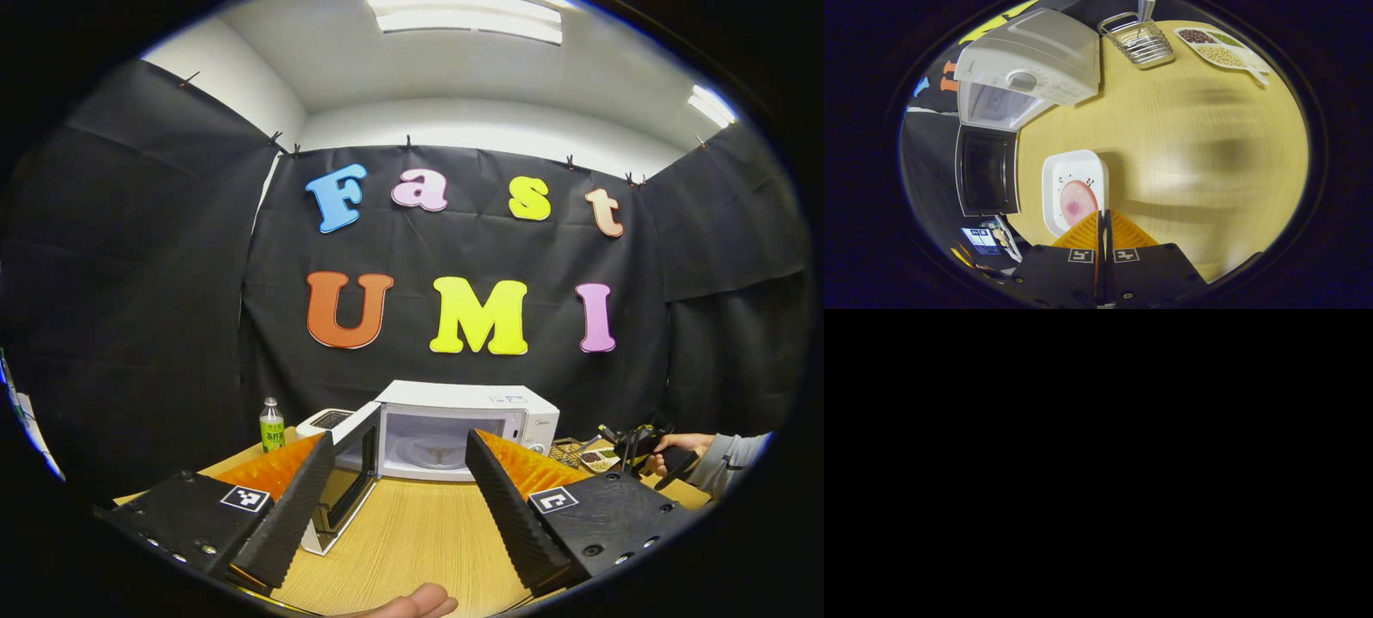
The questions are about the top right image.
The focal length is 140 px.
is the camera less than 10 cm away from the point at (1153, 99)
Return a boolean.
false

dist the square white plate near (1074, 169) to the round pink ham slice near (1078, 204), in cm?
That's roughly 5.6 cm.

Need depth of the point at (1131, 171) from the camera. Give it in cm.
It's 17.2 cm away.

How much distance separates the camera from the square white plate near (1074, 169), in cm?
Somewhere near 19.5 cm.

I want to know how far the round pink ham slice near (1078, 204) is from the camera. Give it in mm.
Estimated at 176 mm.

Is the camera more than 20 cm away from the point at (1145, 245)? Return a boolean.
false

